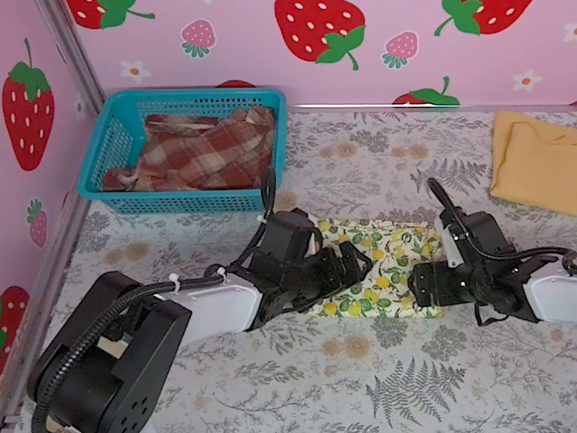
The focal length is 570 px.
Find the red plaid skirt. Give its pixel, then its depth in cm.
(227, 152), 110.7 cm
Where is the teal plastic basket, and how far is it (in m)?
(120, 128), 1.134 m
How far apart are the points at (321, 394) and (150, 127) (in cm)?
63.1
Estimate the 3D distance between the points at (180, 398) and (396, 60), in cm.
74.9
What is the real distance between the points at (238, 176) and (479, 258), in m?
0.515
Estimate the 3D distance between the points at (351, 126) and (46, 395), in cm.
83.5
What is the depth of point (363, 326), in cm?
93.0
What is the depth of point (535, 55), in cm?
118.0
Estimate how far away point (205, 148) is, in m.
1.102
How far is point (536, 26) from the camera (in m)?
1.119
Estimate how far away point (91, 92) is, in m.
1.197
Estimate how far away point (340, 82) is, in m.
1.203
